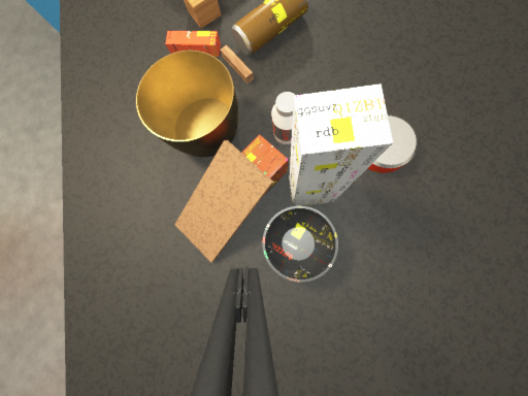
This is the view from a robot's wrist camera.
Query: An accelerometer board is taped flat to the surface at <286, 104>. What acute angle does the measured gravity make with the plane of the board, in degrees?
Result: ~90 degrees
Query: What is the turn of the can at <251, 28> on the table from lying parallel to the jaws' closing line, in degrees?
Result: ~38 degrees
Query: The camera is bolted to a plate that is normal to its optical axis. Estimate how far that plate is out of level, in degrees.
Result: ~12 degrees
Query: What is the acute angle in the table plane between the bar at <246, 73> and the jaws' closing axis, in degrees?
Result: ~52 degrees
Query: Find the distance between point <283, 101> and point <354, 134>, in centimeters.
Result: ~19.3 centimetres
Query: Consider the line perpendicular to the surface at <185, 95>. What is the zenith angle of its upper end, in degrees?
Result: ~77 degrees
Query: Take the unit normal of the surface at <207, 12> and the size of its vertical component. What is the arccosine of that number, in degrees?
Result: ~90 degrees
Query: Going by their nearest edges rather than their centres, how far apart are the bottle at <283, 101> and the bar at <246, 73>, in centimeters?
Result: ~9.3 centimetres
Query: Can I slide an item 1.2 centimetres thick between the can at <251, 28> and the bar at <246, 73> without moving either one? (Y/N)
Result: Y
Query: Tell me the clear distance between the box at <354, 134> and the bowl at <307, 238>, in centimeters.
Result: ~0.7 centimetres
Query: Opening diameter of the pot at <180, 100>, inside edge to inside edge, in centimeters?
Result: ~13.2 centimetres
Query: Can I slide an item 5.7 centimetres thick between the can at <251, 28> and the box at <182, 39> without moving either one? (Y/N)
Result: N
